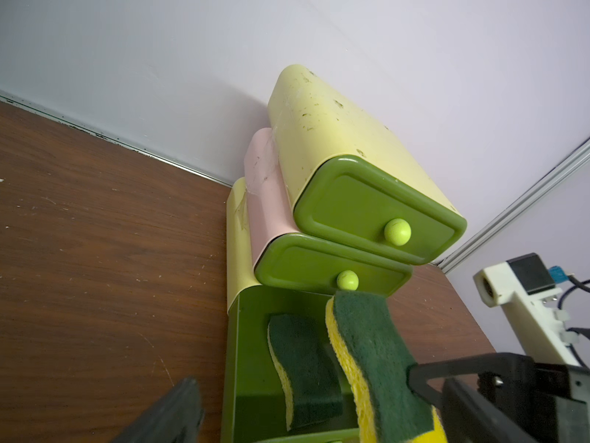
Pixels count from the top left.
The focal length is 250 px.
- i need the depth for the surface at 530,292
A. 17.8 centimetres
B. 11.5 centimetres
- A. 17.8 centimetres
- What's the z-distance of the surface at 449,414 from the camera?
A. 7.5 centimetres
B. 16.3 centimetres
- A. 7.5 centimetres
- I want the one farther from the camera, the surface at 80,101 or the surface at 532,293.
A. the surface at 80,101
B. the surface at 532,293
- A. the surface at 80,101
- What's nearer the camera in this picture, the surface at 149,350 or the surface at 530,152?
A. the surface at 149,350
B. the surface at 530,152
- A. the surface at 149,350
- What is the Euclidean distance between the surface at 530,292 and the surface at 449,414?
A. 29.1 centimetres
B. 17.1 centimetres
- B. 17.1 centimetres
